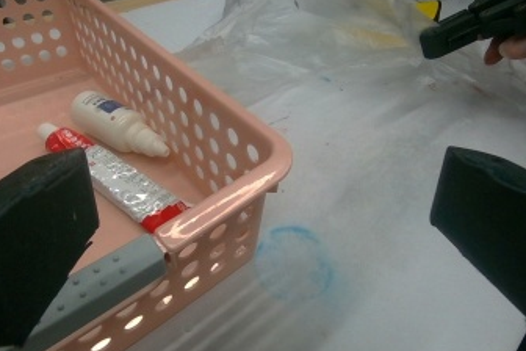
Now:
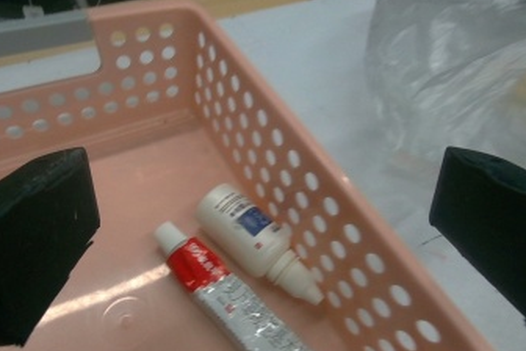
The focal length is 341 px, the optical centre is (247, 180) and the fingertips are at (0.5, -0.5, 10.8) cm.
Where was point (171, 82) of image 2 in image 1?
[58, 42]
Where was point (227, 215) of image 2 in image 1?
[91, 105]
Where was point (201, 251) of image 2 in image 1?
[70, 132]
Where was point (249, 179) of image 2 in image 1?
[118, 92]
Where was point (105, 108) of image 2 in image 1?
[3, 66]
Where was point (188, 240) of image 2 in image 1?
[60, 128]
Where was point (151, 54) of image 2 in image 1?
[32, 15]
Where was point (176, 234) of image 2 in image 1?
[51, 128]
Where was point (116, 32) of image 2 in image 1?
out of view
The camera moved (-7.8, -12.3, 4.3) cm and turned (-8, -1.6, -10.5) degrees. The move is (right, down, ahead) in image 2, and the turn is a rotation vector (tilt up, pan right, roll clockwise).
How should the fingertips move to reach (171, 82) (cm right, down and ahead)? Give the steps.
Match in image 1: (58, 42)
Lens distortion: small
Without the rotation = (58, 42) rotated by (8, 1.6, 10.5) degrees = (91, -49)
Disparity in y = -49 - 82 = -131 px
Pixels from centre = -49 - 180 = -229 px
Depth = (focal length * move down - pixels from centre * move ahead) / disparity = (341 * (-12.3) - (-229) * 4.3) / (-131) = (-4194.3 - (-984.7)) / (-131) = -3209.6 / (-131) = 24.5 cm
Right of the camera = (x - centre x) * depth / focal length = (171 - 247) * 24.5 / 341 = -5.5 cm
Down from the camera = (y - centre y) * depth / focal length = (82 - 180) * 24.5 / 341 = -7.0 cm
From the fingertips = (right, down, depth) - fingertips = (-5.5, -7.0, 24.5) - (0.5, -0.5, 10.8) = (-6.0, -6.5, 13.7) cm
If I closed now, would that point be between the fingertips? no
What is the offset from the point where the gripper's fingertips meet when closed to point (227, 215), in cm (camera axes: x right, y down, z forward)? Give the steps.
Match in image 1: (91, 105)
Lens distortion: small
Without the rotation = (91, 105) rotated by (8, 1.6, 10.5) degrees = (116, 27)
Disparity in y = 27 - 215 = -188 px
Pixels from centre = 27 - 180 = -153 px
Depth = (focal length * move down - pixels from centre * move ahead) / disparity = (341 * (-12.3) - (-153) * 4.3) / (-188) = (-4194.3 - (-657.9)) / (-188) = -3536.4 / (-188) = 18.8 cm
Right of the camera = (x - centre x) * depth / focal length = (227 - 247) * 18.8 / 341 = -1.1 cm
Down from the camera = (y - centre y) * depth / focal length = (215 - 180) * 18.8 / 341 = 1.9 cm
From the fingertips = (right, down, depth) - fingertips = (-1.1, 1.9, 18.8) - (0.5, -0.5, 10.8) = (-1.6, 2.4, 8.0) cm
If I closed now, would that point be between the fingertips? no
